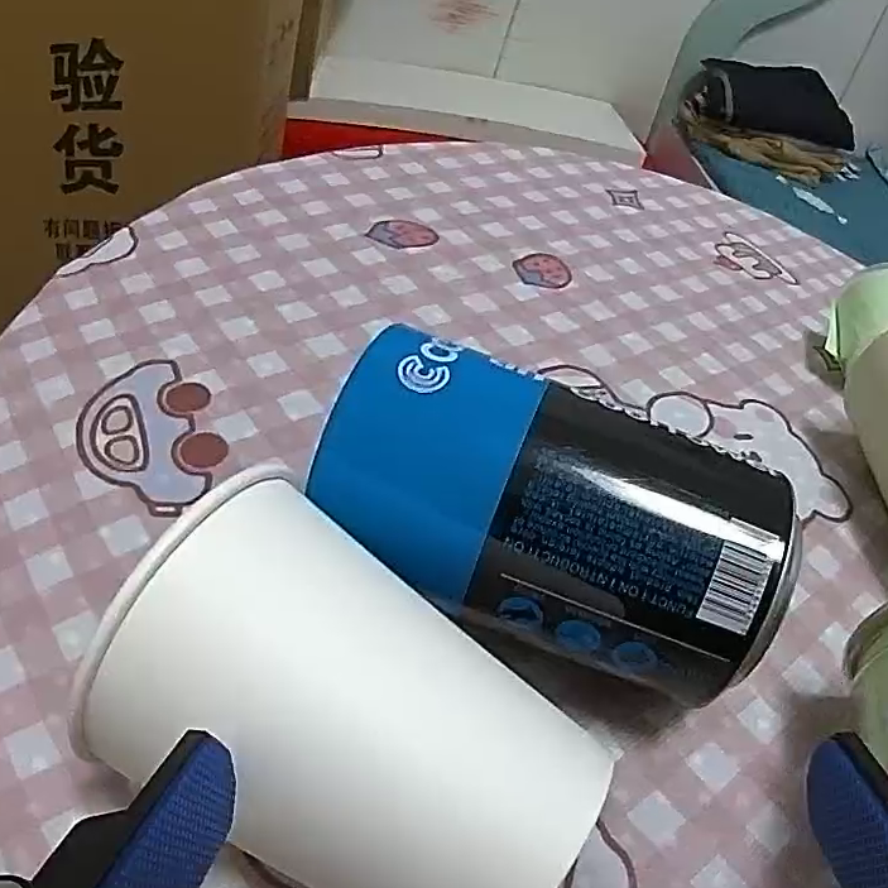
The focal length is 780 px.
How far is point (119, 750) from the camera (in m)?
0.115
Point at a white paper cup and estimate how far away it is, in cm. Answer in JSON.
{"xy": [409, 781], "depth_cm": 11.8}
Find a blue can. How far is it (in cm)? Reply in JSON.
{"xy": [599, 536], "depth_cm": 16.1}
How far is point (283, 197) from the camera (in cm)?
33.4
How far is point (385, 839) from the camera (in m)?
0.116
